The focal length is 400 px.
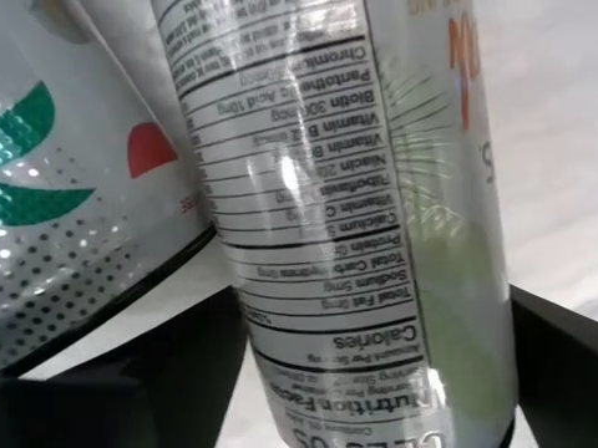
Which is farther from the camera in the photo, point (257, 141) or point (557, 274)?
point (557, 274)

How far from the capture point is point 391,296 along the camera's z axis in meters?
0.063

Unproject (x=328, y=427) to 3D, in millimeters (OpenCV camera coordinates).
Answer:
(5, 35, 69)

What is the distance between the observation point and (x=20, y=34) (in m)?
0.065

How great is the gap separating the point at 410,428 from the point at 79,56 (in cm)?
8.5

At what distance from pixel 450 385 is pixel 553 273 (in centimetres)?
8.3

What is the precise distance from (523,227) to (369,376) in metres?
0.084

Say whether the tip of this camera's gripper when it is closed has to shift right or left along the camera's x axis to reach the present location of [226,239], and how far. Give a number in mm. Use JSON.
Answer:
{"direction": "left", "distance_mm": 31}

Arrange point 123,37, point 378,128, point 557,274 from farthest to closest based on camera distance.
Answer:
point 557,274
point 123,37
point 378,128

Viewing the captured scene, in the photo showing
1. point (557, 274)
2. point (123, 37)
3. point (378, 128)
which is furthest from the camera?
point (557, 274)

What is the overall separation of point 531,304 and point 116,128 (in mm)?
91

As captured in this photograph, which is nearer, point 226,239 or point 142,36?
point 226,239

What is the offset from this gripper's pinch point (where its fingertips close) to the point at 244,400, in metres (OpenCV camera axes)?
(-0.035, 0.035, 0.017)

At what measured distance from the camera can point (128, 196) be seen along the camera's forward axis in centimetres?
6.9

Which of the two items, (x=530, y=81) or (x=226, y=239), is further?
(x=530, y=81)

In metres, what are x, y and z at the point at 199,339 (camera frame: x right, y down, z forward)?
(-0.018, 0.021, 0.075)

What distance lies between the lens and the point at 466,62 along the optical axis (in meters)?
0.063

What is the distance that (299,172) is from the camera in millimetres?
61

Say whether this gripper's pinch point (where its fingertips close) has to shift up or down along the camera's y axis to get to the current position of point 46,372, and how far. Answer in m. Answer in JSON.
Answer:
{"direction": "down", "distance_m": 0.023}

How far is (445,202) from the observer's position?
0.205ft

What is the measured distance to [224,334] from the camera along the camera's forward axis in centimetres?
8.7

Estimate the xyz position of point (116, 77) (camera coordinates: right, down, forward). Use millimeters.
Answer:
(-34, -27, 78)

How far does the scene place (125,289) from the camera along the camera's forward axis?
0.067m

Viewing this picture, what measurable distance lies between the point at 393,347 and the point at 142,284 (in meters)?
0.042

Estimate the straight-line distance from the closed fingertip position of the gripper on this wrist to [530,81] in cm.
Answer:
7.9

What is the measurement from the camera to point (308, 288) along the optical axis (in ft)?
0.210
